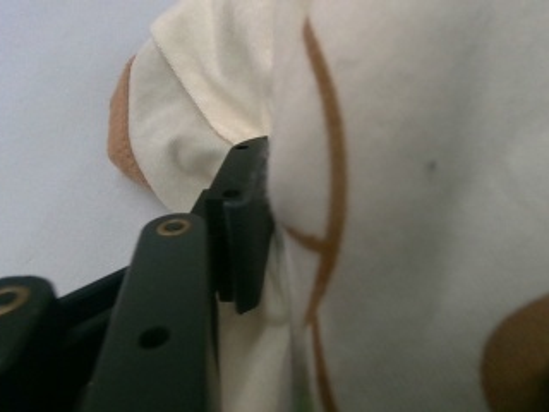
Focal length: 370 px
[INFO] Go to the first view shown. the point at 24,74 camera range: 5.8 inches
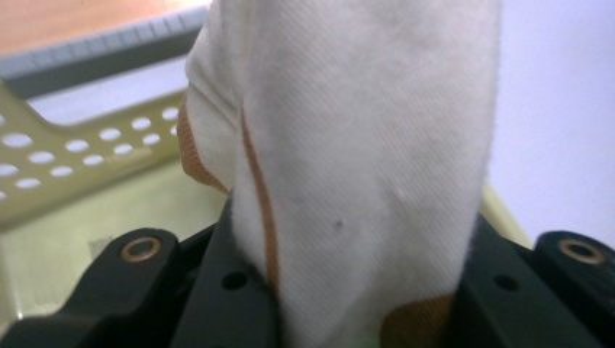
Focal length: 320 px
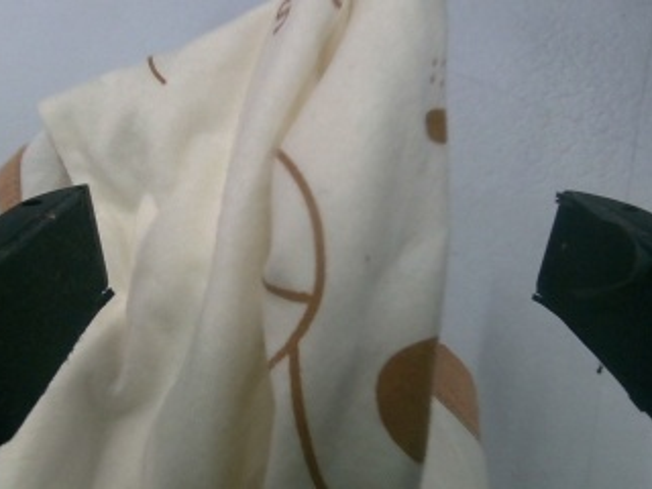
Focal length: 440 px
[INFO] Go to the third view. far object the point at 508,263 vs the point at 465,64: The point at 465,64
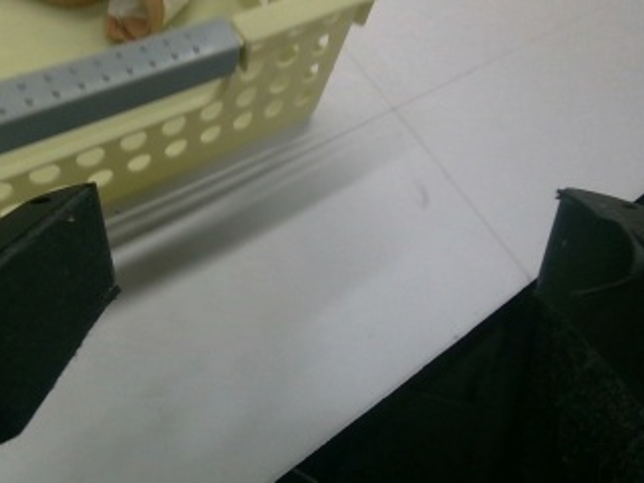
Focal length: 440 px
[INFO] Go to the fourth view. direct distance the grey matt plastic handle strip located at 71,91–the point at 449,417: 6.9 inches
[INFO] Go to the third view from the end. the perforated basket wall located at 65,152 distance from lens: 5.8 inches
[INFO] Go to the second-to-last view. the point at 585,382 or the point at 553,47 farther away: The point at 553,47
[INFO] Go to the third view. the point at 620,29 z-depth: 8.3 inches
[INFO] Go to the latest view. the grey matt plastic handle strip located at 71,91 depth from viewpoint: 3.8 inches
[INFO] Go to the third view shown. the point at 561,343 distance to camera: 5.9 inches
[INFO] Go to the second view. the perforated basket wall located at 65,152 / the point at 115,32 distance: 2.6 inches
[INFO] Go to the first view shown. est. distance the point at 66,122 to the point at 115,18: 1.9 inches
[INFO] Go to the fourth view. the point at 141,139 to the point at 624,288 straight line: 5.5 inches
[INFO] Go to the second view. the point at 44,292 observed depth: 6.1 inches
